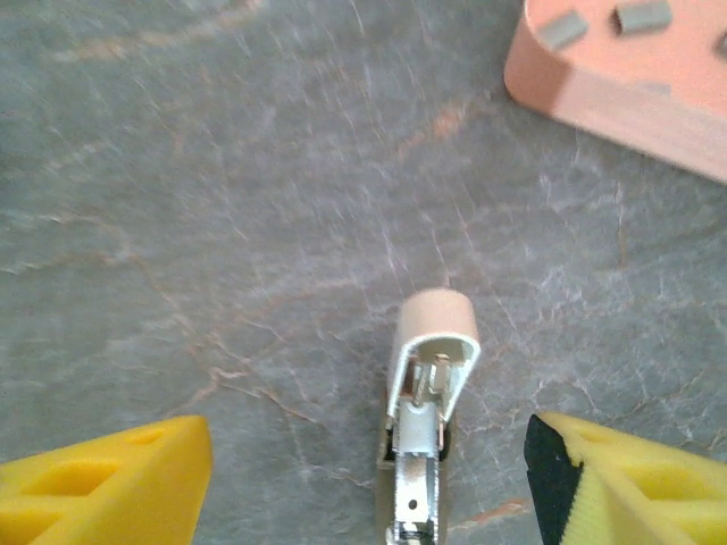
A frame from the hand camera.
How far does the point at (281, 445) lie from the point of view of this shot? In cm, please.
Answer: 18.0 cm
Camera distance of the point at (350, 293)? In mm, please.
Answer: 192 mm
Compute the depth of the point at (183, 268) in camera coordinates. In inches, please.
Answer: 7.5 in
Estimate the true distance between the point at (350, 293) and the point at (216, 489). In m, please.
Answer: 0.095 m
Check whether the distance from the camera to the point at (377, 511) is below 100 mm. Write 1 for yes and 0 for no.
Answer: 0
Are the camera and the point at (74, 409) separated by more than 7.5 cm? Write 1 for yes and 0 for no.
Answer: 1
